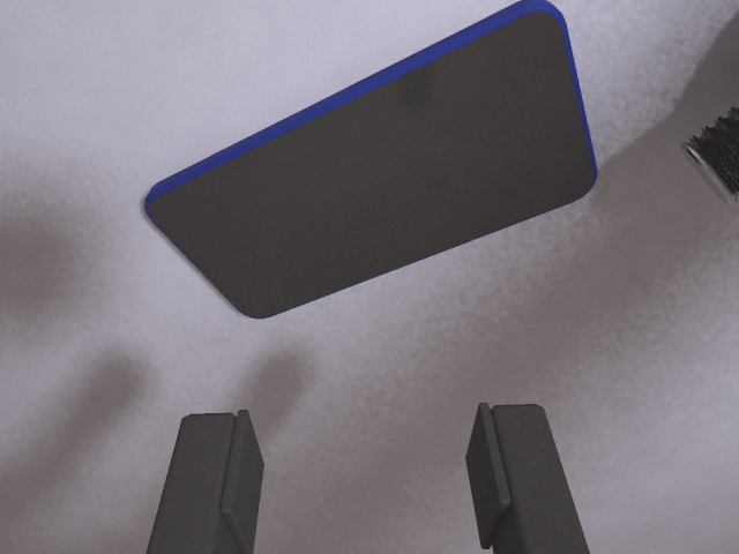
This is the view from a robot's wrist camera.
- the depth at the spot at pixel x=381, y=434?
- about 31.2 cm
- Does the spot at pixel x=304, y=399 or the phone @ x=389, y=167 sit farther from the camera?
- the spot at pixel x=304, y=399
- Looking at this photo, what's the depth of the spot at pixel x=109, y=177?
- about 18.8 cm
